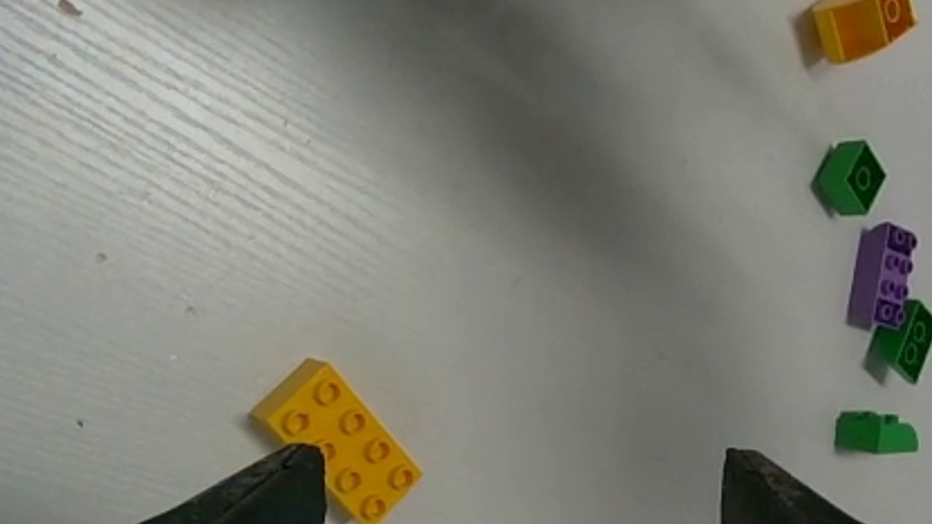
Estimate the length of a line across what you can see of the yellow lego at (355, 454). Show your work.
Real size: about 6.6 cm
Opposite edges: (284, 383), (400, 499)
Size in the image = sqrt((400 - 284)^2 + (499 - 383)^2) = 164 px
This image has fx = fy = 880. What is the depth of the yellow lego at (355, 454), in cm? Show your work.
Depth = focal length * real size / size in the image = 880 * 6.6 / 164 = 35.4 cm
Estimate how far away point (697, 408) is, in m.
0.48
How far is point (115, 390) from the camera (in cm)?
30.2
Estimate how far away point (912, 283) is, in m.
0.60
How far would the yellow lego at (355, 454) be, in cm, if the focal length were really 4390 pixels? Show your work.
Depth = focal length * real size / size in the image = 4390 * 6.6 / 164 = 176.7 cm
